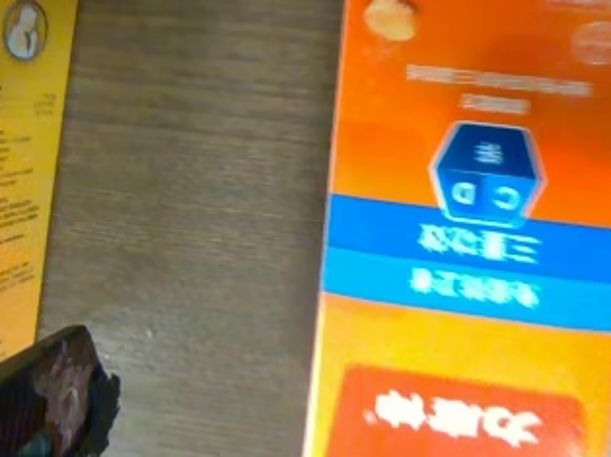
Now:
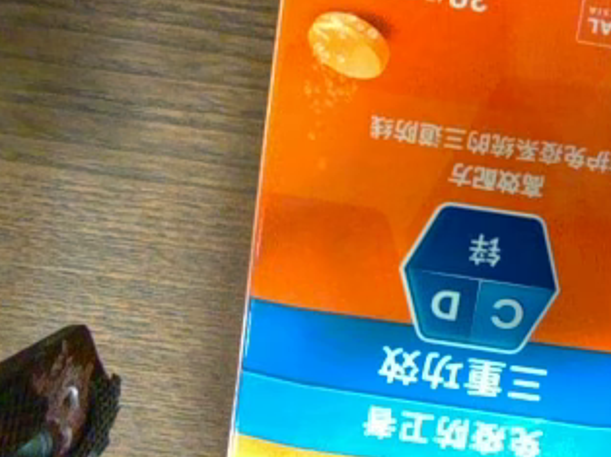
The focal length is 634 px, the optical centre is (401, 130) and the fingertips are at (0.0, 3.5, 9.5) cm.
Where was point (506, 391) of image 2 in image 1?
[511, 255]
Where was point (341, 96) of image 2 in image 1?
[387, 53]
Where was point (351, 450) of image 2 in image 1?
[403, 301]
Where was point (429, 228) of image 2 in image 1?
[448, 139]
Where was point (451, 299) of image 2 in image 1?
[467, 189]
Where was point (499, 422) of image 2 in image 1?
[508, 279]
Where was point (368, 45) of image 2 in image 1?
[405, 18]
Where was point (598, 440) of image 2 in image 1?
[581, 292]
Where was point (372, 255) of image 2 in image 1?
[411, 160]
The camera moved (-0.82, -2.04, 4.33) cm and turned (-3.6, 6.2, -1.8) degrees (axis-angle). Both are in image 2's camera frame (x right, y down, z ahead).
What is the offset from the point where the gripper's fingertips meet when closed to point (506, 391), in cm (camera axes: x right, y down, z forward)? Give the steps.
Same point in image 1: (511, 255)
Lens distortion: small
Corrected for the turn = (511, 255) rotated by (3.6, -6.2, 1.8) degrees = (437, 215)
Disparity in y = 215 - 391 = -176 px
Pixels from centre = 215 - 130 = 85 px
Depth = (focal length × move down - pixels from centre × move ahead) / disparity = (634 × (-2.04) - 85 × 4.33) / (-176) = (-1293.36 - 368.05) / (-176) = -1661.41 / (-176) = 9.4 cm
Right of the camera = (x - centre x) × depth / focal length = (506 - 401) × 9.4 / 634 = 1.6 cm
Down from the camera = (y - centre y) × depth / focal length = (391 - 130) × 9.4 / 634 = 3.9 cm
From the fingertips = (right, down, depth) - fingertips = (1.6, 3.9, 9.4) - (0.0, 3.5, 9.5) = (1.6, 0.4, -0.1) cm
Would closing now pinch that exact spot? yes
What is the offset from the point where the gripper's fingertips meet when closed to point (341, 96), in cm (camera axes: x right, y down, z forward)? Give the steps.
Same point in image 1: (387, 53)
Lens distortion: small
Corrected for the turn = (387, 53) rotated by (3.6, -6.2, 1.8) degrees = (321, 10)
Disparity in y = 10 - 96 = -86 px
Pixels from centre = 10 - 130 = -120 px
Depth = (focal length × move down - pixels from centre × move ahead) / disparity = (634 × (-2.04) - (-120) × 4.33) / (-86) = (-1293.36 - (-519.6)) / (-86) = -773.76 / (-86) = 9.0 cm
Right of the camera = (x - centre x) × depth / focal length = (341 - 401) × 9.0 / 634 = -0.9 cm
Down from the camera = (y - centre y) × depth / focal length = (96 - 130) × 9.0 / 634 = -0.5 cm
From the fingertips = (right, down, depth) - fingertips = (-0.9, -0.5, 9.0) - (0.0, 3.5, 9.5) = (-0.9, -4.0, -0.5) cm
Would closing now pinch that exact spot? no
